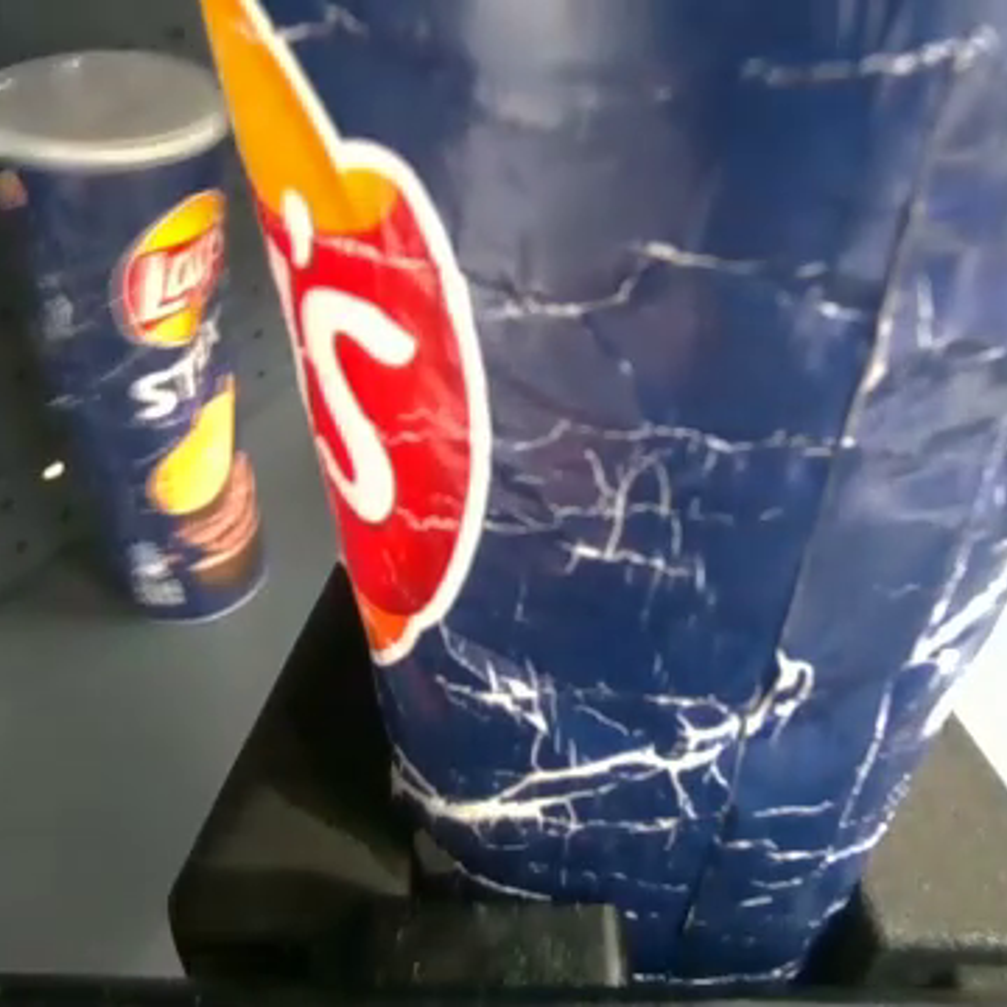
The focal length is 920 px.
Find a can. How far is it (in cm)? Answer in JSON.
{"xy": [90, 127], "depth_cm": 24.7}
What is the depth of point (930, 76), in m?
0.031
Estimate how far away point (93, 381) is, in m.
0.285
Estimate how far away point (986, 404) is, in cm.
4.0
